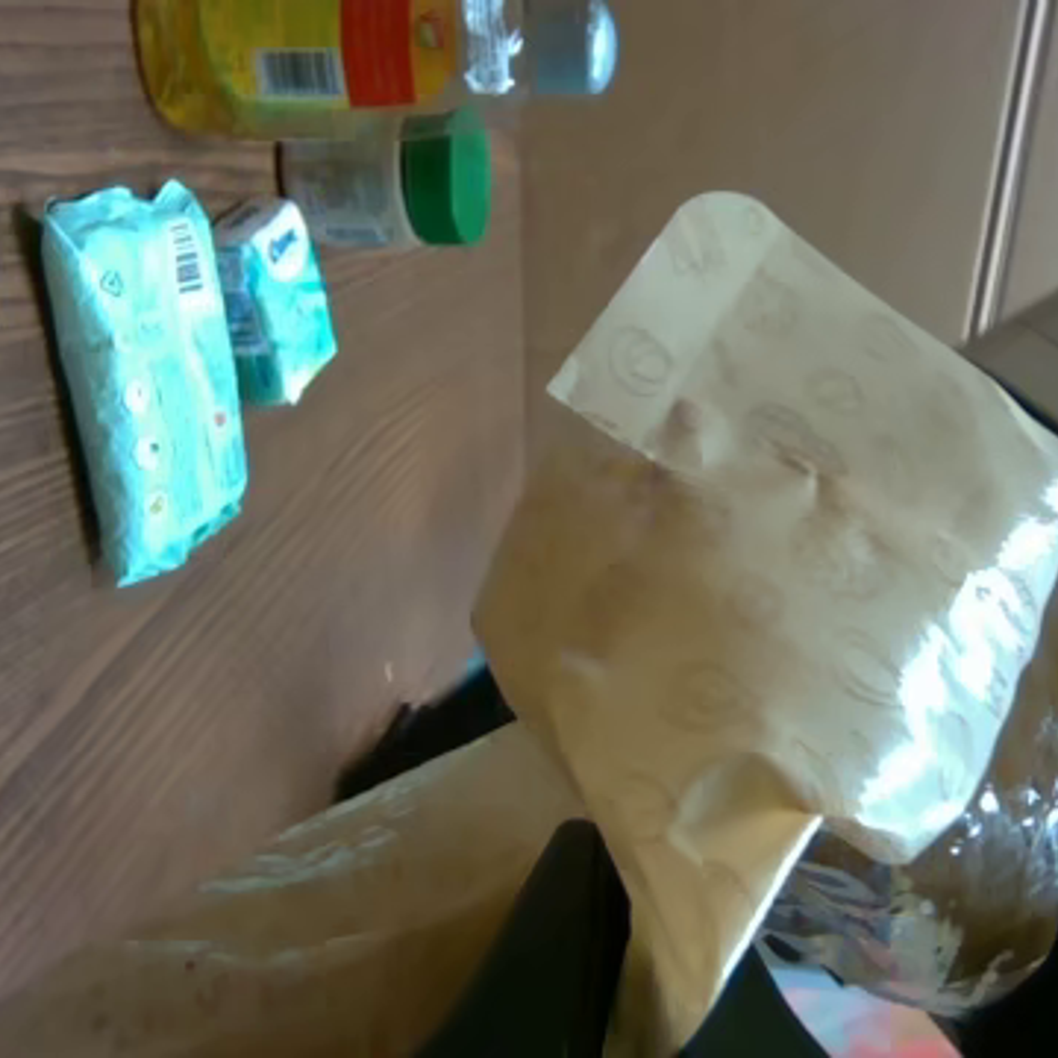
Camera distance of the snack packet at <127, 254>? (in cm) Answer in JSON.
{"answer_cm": 30.7}
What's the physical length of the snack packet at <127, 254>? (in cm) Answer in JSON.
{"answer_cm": 12.9}
